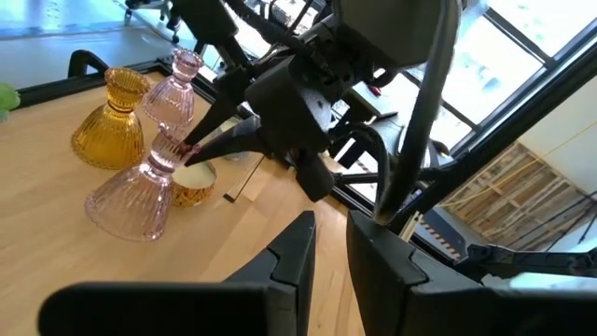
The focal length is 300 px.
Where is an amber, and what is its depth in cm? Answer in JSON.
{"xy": [106, 140], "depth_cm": 30.2}
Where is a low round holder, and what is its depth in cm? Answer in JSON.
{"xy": [196, 177], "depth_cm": 32.6}
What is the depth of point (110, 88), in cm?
27.6
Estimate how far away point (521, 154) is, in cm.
312.4
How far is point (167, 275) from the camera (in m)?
0.414
